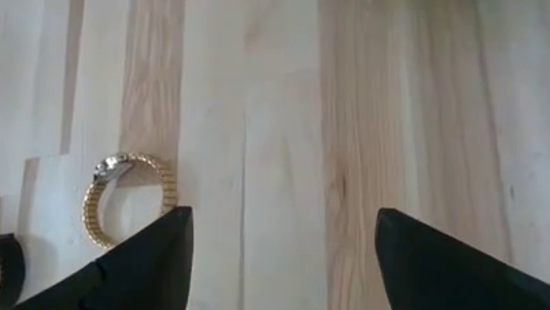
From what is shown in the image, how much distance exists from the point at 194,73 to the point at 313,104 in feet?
0.26

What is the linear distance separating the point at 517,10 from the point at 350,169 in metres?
0.10

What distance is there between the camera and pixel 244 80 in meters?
0.25

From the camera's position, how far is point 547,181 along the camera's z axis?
0.621ft

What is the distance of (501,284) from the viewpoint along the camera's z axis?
0.07 meters

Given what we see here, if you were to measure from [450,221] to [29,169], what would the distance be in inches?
10.85

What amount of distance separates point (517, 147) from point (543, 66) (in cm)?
3.7

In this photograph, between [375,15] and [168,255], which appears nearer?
[168,255]

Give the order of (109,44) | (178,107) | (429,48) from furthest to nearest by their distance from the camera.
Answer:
(109,44), (178,107), (429,48)

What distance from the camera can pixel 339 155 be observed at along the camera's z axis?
8.83 inches

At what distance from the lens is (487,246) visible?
0.19 m

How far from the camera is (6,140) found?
0.32 meters

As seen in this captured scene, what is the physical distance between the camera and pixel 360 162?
22.0 centimetres

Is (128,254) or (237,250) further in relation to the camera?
(237,250)

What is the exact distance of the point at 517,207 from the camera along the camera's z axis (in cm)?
19.1

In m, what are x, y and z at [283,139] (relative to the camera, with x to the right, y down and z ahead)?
(0.004, -0.008, 0.238)

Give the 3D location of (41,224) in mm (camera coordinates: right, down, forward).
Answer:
(-159, 47, 292)

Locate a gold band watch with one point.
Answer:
(126, 198)
